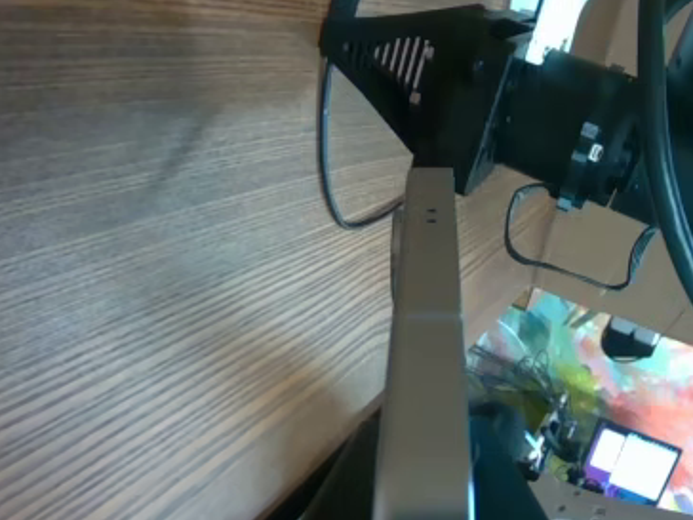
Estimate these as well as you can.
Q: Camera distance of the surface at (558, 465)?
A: The surface at (558, 465) is at a depth of 221.9cm.
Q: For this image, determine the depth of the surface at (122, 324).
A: In this image, the depth of the surface at (122, 324) is roughly 26.9cm.
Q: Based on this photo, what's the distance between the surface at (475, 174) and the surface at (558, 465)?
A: The distance from the surface at (475, 174) to the surface at (558, 465) is 224.9cm.
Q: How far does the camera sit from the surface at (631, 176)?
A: The surface at (631, 176) lies at roughly 22.5cm from the camera.
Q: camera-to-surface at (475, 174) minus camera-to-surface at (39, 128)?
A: The additional distance from the camera to the surface at (475, 174), beyond the surface at (39, 128), is 4.0cm.
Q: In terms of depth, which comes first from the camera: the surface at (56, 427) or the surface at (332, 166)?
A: The surface at (56, 427) and the surface at (332, 166) differ in depth, and the closer of them is the surface at (56, 427).
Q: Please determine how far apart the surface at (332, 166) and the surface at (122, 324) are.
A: Measured point to point, the surface at (332, 166) and the surface at (122, 324) are 14.3cm apart.
